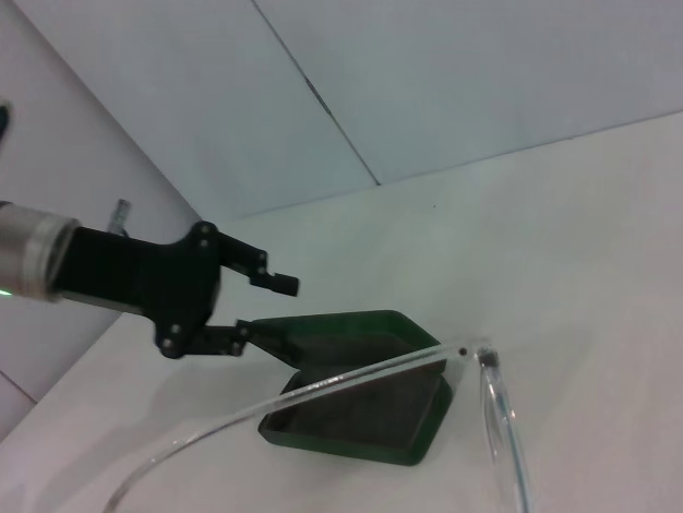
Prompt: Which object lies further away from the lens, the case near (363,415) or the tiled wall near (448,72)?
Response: The tiled wall

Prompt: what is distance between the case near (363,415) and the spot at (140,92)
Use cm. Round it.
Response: 61 cm

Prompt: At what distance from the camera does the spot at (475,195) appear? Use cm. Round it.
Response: 64 cm

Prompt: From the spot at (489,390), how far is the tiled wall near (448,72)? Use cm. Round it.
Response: 31 cm

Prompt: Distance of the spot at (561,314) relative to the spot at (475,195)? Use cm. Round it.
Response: 21 cm

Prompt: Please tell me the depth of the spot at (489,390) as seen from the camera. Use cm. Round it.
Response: 44 cm

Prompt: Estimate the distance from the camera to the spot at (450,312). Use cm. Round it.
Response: 53 cm

